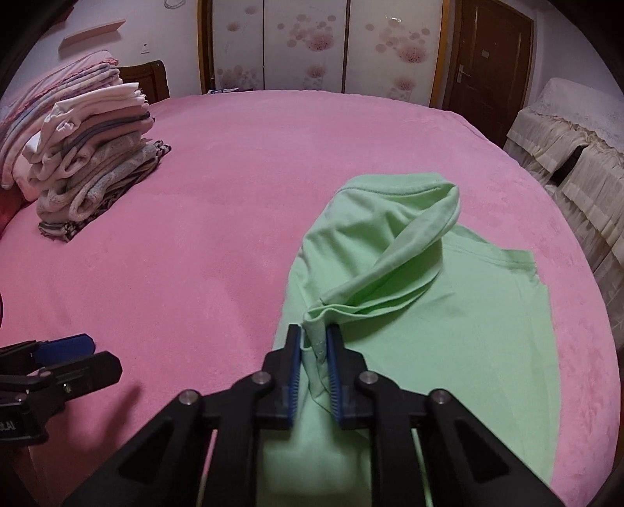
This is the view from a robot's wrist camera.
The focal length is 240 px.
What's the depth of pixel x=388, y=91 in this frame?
136.6 cm
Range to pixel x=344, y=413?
6.4 cm
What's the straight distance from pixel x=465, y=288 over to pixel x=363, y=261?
8.6 cm
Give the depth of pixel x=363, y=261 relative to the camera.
14.8 cm
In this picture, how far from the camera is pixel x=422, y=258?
15.1 cm
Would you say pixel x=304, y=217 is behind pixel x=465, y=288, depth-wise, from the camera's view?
yes
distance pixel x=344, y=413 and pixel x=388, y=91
197.4 cm
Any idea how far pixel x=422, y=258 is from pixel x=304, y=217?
11.4 cm
